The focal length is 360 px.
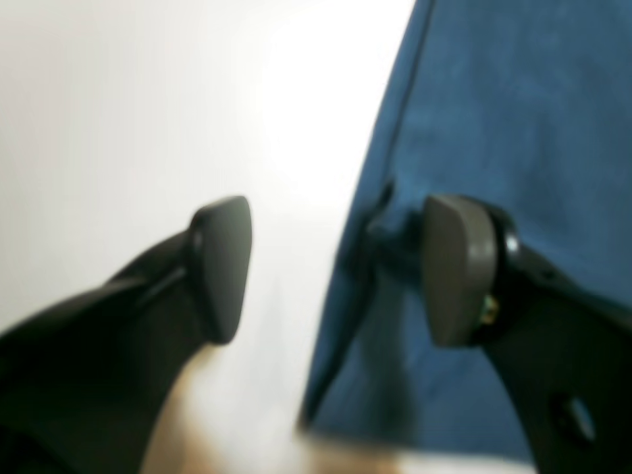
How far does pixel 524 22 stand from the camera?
15.9 cm

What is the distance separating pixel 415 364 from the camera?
0.158 meters

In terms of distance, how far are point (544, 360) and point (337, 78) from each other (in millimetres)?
137

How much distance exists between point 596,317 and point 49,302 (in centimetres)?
18.9

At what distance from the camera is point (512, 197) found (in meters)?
0.141

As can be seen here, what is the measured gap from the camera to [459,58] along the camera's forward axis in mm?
158

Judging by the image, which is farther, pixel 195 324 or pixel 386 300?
pixel 386 300

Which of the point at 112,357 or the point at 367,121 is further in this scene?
the point at 367,121

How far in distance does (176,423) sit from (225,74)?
0.153 metres

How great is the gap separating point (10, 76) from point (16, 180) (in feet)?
0.145

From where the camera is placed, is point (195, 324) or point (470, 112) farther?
point (470, 112)

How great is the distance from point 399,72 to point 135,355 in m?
0.148

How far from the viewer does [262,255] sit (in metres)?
0.159

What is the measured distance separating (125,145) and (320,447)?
0.157 metres

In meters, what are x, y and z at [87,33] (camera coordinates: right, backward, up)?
(-0.098, -0.160, 0.088)

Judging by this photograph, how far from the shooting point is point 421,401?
6.22 inches

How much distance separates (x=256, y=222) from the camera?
0.159 m

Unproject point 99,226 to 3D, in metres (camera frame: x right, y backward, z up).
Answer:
(-0.091, -0.158, 0.004)

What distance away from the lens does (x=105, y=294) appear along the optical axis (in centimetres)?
7.0

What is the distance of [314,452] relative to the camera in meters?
0.158

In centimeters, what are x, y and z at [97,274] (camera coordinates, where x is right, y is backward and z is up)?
(-9.2, -15.8, -1.6)
